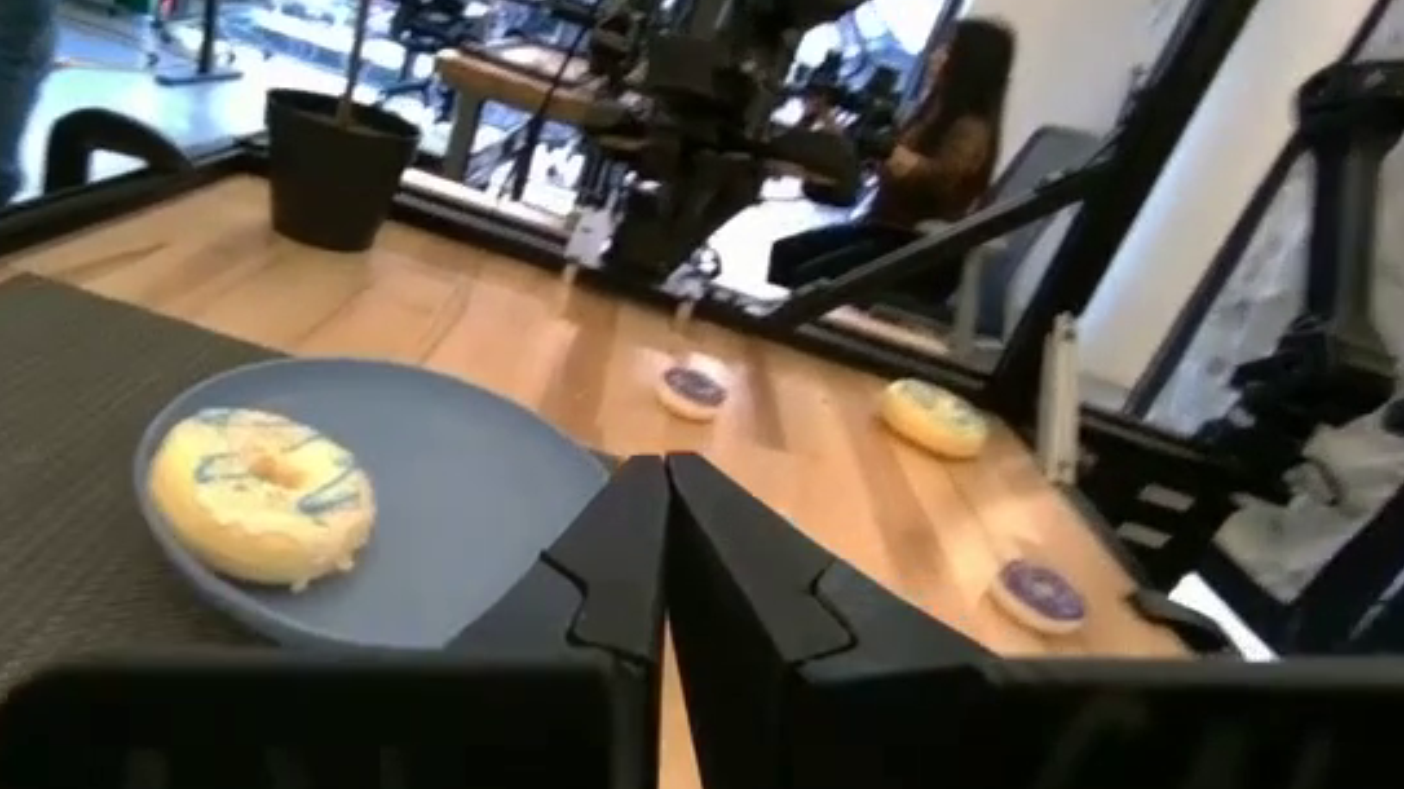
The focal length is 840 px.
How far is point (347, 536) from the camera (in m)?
0.313
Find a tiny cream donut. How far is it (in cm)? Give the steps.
Location: (262, 492)
Endpoints: (152, 462), (368, 534)
Span in the image = √((368 - 152)² + (534 - 462)²) = 228 px
Actual span ≈ 8.0 cm
Depth = focal length · actual span / span in the image = 840 · 8.0 / 228 = 29.5 cm
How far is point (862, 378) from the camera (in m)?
0.743
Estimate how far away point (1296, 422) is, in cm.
74.9
